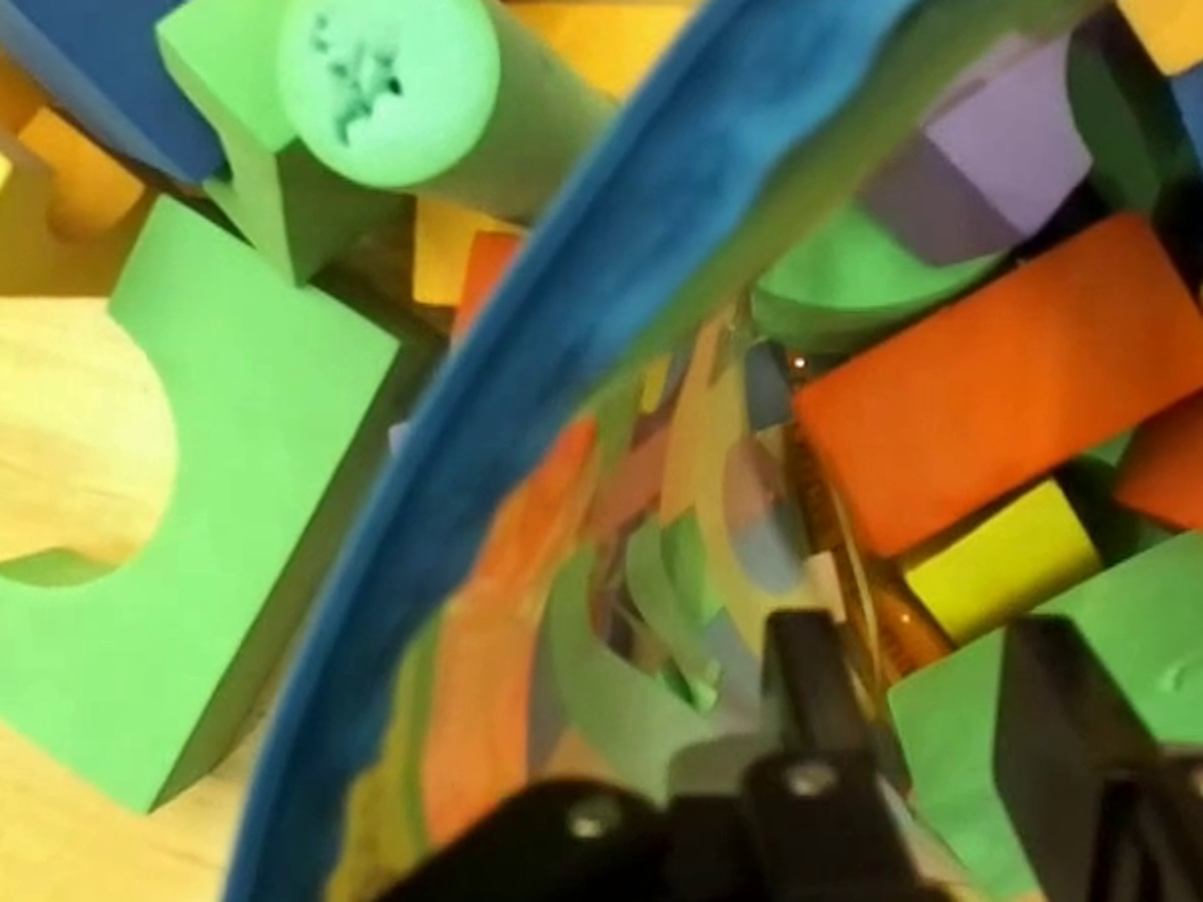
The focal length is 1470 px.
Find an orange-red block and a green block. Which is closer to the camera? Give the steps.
Orange-red block: at (1067, 352), depth ≈ 28.0 cm
Green block: at (111, 653), depth ≈ 39.7 cm
Compare the depths: 28.0 < 39.7
Answer: orange-red block
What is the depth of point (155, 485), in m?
0.429
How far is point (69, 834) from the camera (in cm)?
45.5
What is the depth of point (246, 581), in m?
0.384
